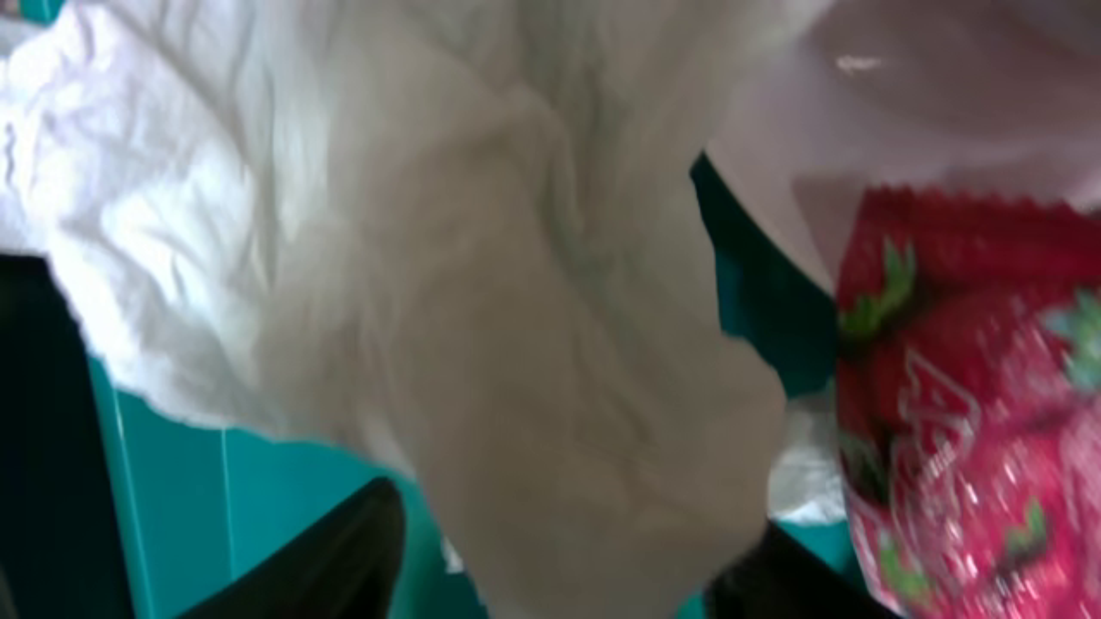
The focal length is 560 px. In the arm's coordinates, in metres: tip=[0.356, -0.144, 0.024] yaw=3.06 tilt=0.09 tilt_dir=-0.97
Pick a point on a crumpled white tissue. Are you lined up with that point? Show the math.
Crumpled white tissue: pixel (515, 344)
Going straight down, the gripper lands at: (546, 509)
Offset right in the picture ≈ -0.005 m
Offset up in the picture ≈ 0.029 m
Picture right, in the arm's axes = (cos(yaw), sin(yaw)) = (cos(3.06), sin(3.06)) = (-0.997, 0.082)
Picture up, in the arm's axes = (-sin(yaw), cos(yaw)) = (-0.082, -0.997)
Move = offset right × picture right + offset up × picture up = -0.005 × (-0.997, 0.082) + 0.029 × (-0.082, -0.997) = (0.003, -0.029) m
New position = tip + move = (0.356, -0.144) + (0.003, -0.029) = (0.359, -0.173) m
Distance to move = √(0.003² + (-0.029)²) = 0.029 m
Lined up (within 0.02 m)? 0.029 ≥ 0.02, so no
